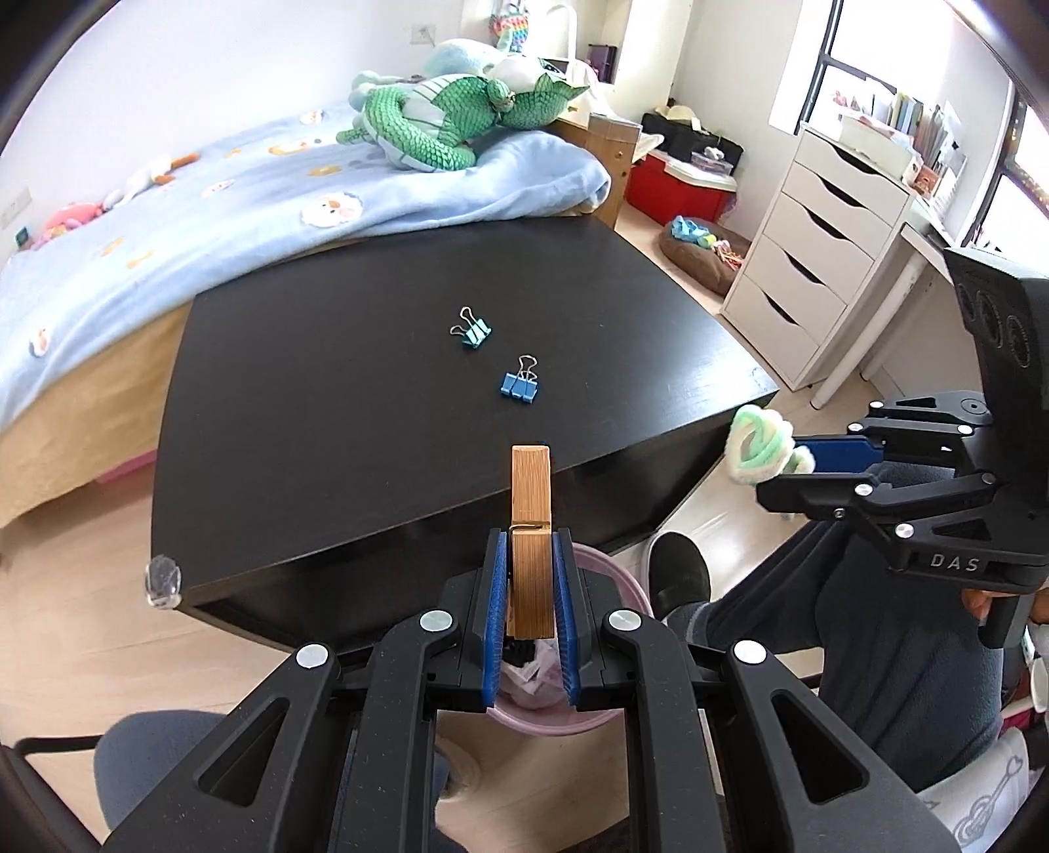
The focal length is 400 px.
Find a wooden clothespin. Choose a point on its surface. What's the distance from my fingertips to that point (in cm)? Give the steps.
Where the fingertips would meet: at (528, 550), depth ≈ 13.1 cm
Wooden clothespin: at (530, 620), depth ≈ 10.9 cm
Ahead = object depth − fingertip depth = 10.9 − 13.1 = -2.2 cm
Right of the fingertips ≈ 0.0 cm
Down from the fingertips ≈ 1.6 cm
Total distance = √(ahead² + right² + down²) = √((-2.2)² + 0.0² + 1.6²) = 2.7 cm
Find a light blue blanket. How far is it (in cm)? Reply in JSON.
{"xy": [249, 205], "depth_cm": 46.1}
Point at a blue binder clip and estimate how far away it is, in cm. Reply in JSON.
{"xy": [522, 383], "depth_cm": 30.7}
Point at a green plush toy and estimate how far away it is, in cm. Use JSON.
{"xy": [424, 125], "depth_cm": 45.5}
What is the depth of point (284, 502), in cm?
23.5
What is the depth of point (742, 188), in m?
1.329
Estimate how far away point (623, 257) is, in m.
0.479
